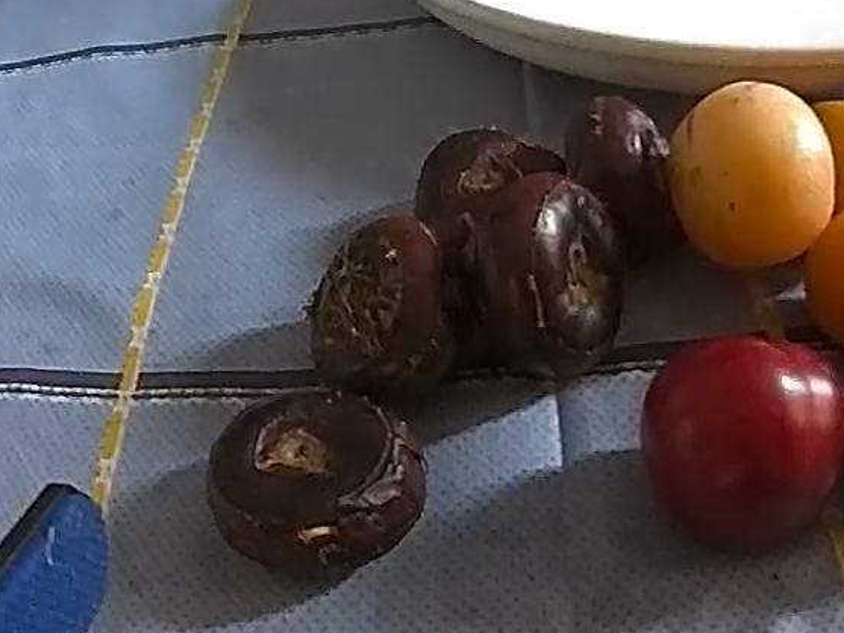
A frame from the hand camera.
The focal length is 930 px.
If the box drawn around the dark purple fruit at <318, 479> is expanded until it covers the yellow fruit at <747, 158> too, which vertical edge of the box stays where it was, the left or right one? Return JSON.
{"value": "left"}
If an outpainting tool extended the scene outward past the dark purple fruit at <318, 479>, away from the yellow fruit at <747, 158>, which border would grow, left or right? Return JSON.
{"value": "left"}
